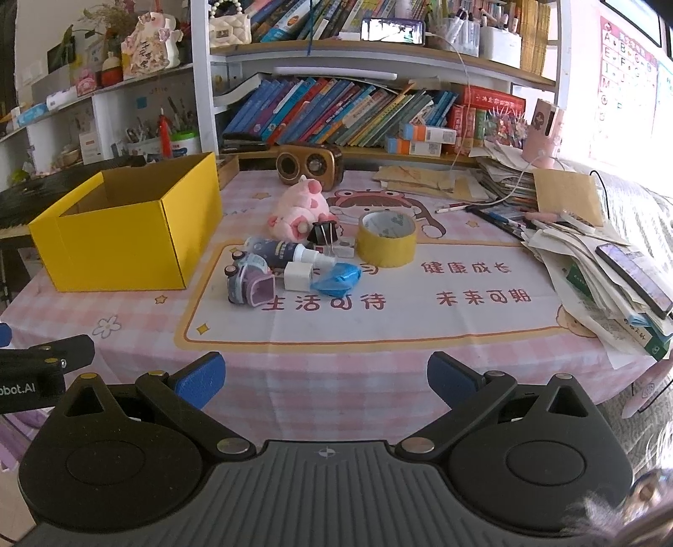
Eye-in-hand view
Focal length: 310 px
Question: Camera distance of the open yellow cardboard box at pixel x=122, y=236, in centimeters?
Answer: 29.9 cm

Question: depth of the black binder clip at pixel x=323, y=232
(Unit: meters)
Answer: 0.389 m

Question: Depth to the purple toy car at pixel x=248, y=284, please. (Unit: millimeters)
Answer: 309 mm

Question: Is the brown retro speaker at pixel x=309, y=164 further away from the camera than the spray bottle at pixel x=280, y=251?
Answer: yes

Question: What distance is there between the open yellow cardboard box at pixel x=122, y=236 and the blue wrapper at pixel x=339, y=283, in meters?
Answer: 0.250 m

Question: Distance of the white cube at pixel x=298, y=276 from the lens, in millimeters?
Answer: 338 mm

